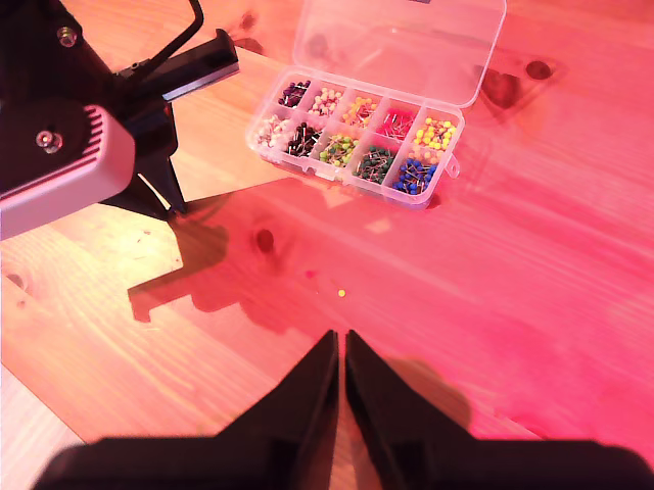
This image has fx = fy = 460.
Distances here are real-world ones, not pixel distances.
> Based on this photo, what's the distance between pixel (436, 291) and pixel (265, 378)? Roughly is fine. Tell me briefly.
Somewhere around 10cm.
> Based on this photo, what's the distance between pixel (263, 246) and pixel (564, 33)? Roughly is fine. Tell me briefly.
Somewhere around 23cm.
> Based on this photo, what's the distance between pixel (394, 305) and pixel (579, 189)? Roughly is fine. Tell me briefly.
Somewhere around 12cm.
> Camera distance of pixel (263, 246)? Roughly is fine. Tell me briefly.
About 28cm.
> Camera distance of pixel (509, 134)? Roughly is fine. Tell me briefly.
Pixel (509, 134) sits about 27cm away.
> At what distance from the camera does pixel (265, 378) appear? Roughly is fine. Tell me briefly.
The camera is 25cm from pixel (265, 378).
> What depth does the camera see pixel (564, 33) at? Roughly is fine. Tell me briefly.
29cm from the camera.
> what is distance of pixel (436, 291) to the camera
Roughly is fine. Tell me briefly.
I'd estimate 25cm.
